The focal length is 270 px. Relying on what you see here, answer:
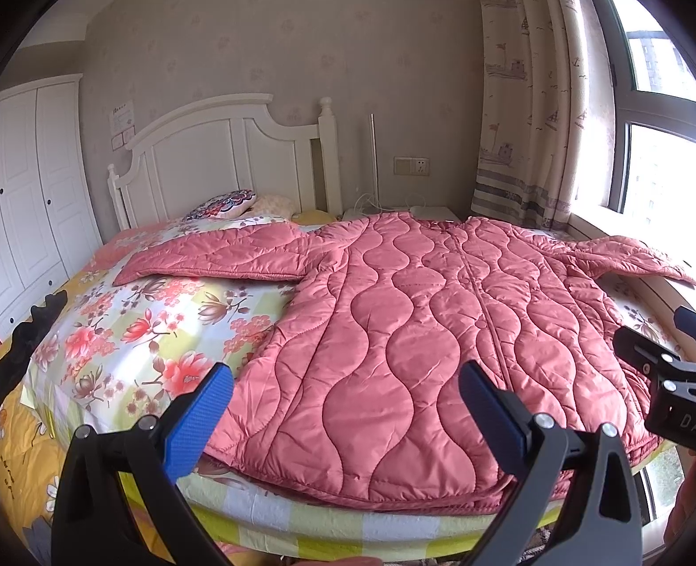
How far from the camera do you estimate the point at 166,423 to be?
6.1 cm

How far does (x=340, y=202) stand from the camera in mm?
1259

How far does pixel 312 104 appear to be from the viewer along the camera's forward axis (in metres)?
1.062

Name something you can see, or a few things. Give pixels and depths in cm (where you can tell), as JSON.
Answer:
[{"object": "white wardrobe", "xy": [29, 196]}, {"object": "pink quilted coat", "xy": [414, 333], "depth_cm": 27.9}, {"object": "white headboard", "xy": [224, 152], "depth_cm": 116.0}, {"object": "floral bedspread", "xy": [140, 324], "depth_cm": 29.9}]

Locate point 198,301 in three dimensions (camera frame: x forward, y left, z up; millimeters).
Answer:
(369, 225, -27)

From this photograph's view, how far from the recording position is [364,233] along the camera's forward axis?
1.746 feet

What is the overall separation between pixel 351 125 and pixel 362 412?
1225mm

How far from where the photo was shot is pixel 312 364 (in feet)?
0.806

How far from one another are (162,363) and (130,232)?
1.498m

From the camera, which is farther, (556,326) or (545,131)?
(545,131)

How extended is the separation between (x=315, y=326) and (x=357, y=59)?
1.261 meters

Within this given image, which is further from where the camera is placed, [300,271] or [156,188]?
[156,188]

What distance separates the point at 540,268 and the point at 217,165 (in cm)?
140.3

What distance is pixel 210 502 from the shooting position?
135 mm

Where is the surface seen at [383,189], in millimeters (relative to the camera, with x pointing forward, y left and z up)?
(1248, -172, 445)

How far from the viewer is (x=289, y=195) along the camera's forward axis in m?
1.264

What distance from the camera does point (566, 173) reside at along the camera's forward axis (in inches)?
20.31

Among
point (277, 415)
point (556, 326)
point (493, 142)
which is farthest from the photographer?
point (493, 142)
